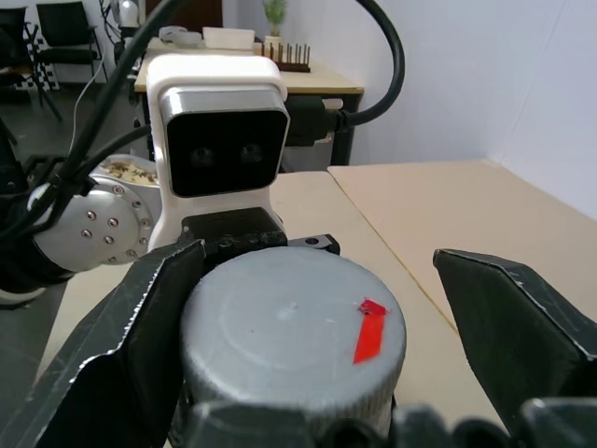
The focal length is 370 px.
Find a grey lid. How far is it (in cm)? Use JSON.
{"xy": [272, 319], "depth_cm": 7.6}
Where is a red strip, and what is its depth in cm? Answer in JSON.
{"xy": [371, 329], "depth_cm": 7.6}
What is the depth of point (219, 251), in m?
0.12
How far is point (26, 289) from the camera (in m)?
0.23
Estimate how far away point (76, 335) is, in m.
0.06
